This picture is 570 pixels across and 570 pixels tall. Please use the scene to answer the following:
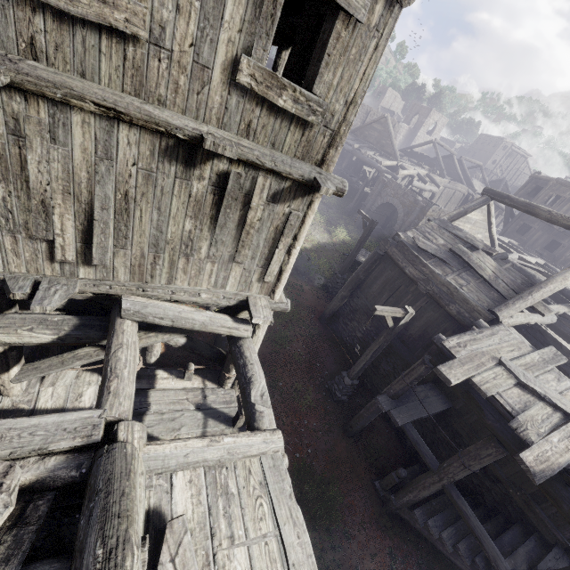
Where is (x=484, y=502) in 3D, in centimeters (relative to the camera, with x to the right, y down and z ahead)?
(586, 641, 839)

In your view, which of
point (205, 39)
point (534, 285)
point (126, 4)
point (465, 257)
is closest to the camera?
point (126, 4)

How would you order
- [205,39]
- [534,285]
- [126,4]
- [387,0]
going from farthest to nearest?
[534,285], [387,0], [205,39], [126,4]

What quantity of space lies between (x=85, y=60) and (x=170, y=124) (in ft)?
3.25

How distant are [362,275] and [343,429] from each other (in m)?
6.23

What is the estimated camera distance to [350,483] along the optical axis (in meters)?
8.89

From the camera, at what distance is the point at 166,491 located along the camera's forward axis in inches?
128

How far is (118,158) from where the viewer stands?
12.3 feet

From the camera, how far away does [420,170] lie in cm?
3003

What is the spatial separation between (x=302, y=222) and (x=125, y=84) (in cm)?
315

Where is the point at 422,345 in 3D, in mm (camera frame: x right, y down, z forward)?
(4998, 2184, 10352)

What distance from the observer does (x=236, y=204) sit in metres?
4.68

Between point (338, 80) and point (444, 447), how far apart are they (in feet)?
35.7

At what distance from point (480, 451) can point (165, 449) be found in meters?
7.09

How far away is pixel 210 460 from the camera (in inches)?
145

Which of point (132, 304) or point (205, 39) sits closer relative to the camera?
point (205, 39)

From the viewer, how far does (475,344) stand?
747cm

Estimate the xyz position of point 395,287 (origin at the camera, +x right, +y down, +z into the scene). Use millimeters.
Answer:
(4410, 89, 11336)

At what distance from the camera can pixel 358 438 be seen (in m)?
10.2

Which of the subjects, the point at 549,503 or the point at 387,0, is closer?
the point at 387,0

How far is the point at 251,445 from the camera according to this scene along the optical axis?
409 cm

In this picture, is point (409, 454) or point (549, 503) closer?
point (549, 503)

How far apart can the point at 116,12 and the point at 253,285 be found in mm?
4251
